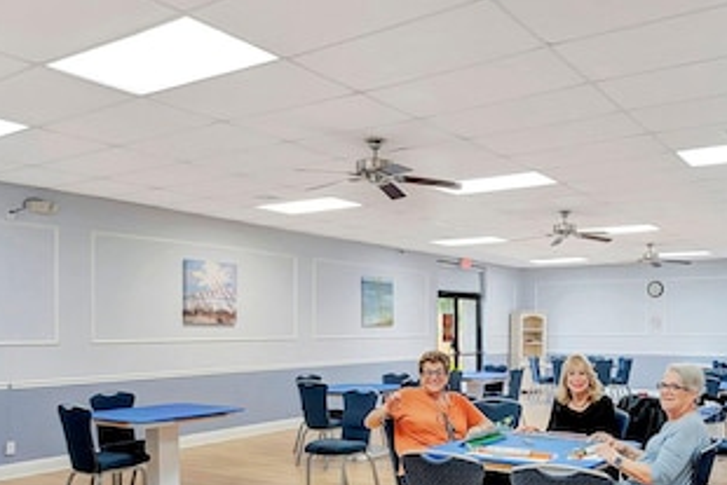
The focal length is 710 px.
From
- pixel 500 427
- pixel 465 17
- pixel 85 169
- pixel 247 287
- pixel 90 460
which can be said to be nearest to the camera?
pixel 465 17

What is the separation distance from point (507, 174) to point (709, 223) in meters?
4.00

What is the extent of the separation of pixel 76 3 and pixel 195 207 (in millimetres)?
5366

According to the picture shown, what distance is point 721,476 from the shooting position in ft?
20.0

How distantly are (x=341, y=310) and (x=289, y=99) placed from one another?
6970mm

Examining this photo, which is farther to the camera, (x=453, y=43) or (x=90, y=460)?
(x=90, y=460)

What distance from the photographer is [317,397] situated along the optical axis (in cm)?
697

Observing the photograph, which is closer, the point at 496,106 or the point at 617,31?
the point at 617,31

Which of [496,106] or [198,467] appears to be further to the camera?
[198,467]

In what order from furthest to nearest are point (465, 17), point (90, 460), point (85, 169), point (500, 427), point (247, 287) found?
point (247, 287) > point (85, 169) > point (90, 460) > point (500, 427) > point (465, 17)

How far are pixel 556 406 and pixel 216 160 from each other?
140 inches

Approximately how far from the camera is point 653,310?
47.1 ft

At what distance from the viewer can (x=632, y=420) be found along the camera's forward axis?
14.1ft

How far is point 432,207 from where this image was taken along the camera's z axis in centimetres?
812

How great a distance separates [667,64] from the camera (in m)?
3.68

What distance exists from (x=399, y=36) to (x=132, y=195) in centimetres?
523

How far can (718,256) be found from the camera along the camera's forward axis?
12874 millimetres

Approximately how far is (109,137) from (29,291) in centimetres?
275

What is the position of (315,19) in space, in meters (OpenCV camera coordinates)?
(-0.19, -1.00, 3.44)

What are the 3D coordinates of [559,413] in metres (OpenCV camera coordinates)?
(1.27, 1.11, 4.37)

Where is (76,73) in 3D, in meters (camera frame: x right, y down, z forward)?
(-1.55, -0.91, 4.36)

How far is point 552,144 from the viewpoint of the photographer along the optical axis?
17.5ft

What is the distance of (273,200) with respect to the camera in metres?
8.05
